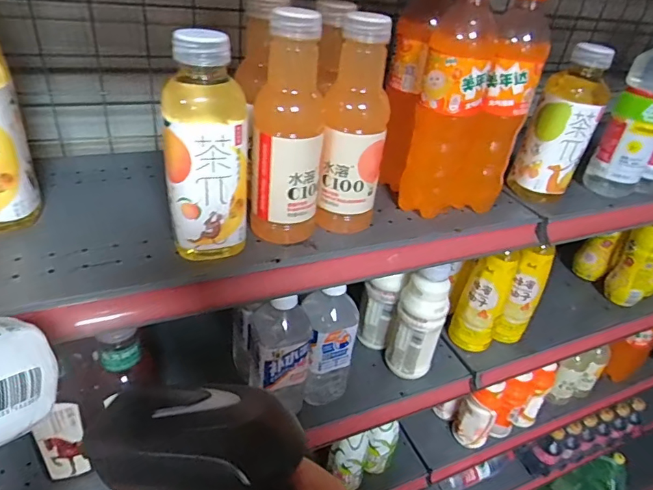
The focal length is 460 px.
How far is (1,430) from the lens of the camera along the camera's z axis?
0.231 meters

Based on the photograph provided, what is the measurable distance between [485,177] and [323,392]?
353mm

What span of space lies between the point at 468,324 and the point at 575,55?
0.393m

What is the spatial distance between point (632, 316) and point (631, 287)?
0.083m

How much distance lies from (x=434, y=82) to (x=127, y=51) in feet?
1.144

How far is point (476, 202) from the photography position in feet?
1.766

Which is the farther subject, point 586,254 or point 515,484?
point 515,484

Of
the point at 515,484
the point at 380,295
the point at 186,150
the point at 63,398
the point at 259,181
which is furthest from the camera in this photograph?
the point at 515,484

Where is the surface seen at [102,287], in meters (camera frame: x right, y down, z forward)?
(-0.185, 0.035, 0.384)

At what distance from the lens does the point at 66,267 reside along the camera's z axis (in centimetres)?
38.3

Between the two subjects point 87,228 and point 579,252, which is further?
point 579,252

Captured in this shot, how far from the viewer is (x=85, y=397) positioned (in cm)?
46.7

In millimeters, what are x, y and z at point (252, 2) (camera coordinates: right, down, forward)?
(-67, -221, 424)

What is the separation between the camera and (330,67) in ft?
1.439

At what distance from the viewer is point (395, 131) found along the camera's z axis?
532 millimetres

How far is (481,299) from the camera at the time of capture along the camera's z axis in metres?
0.692

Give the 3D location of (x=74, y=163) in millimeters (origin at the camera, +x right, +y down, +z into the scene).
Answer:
(-295, -96, 542)

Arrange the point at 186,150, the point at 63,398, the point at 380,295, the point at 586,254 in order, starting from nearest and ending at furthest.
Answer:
the point at 186,150, the point at 63,398, the point at 380,295, the point at 586,254

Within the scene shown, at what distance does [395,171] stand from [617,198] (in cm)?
32.8

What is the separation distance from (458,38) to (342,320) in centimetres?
33.3

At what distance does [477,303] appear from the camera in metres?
0.698

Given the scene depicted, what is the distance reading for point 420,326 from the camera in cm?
62.7
